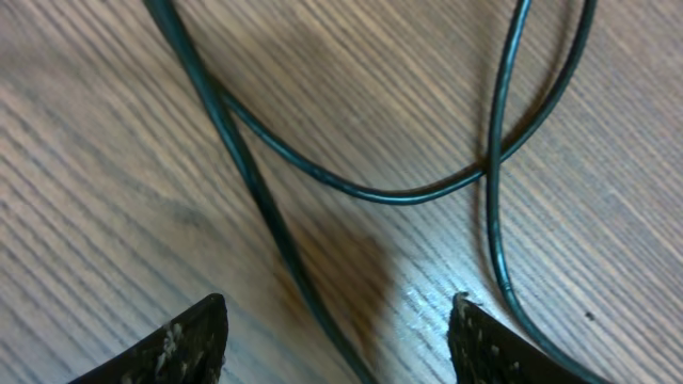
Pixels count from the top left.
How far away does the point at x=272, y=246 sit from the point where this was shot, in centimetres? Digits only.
12.6

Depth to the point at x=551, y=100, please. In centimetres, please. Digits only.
13.6

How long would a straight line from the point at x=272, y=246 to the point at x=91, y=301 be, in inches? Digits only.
2.6

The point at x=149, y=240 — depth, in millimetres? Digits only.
123

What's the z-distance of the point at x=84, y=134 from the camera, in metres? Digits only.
0.124

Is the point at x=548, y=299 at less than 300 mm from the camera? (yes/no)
yes

